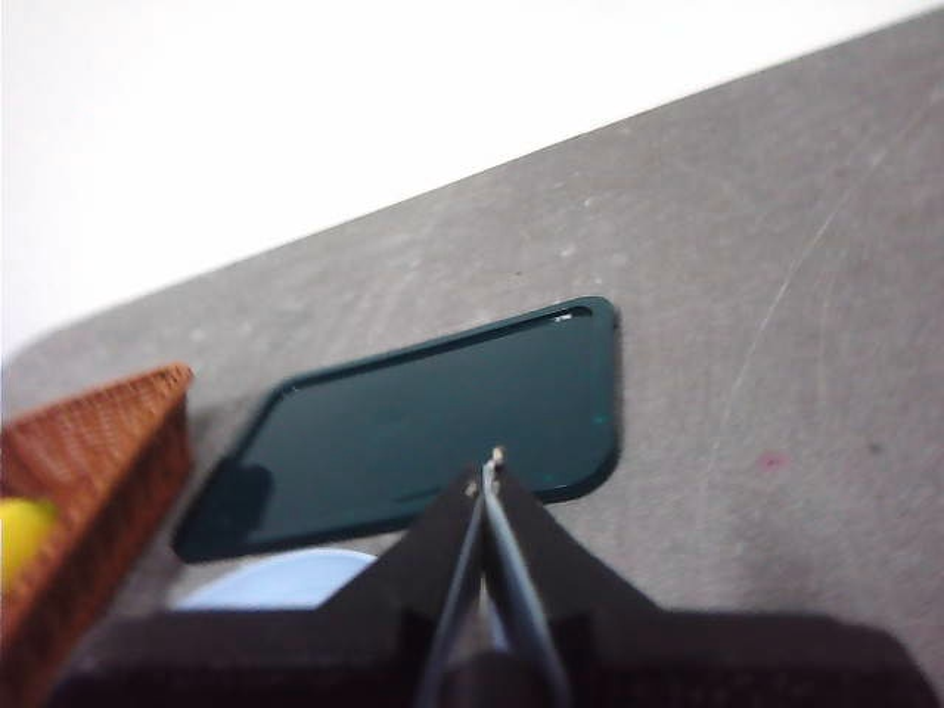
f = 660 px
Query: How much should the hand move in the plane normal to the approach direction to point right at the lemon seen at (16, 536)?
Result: 258 mm left and 156 mm down
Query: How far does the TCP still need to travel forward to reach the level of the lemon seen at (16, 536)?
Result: 202 mm
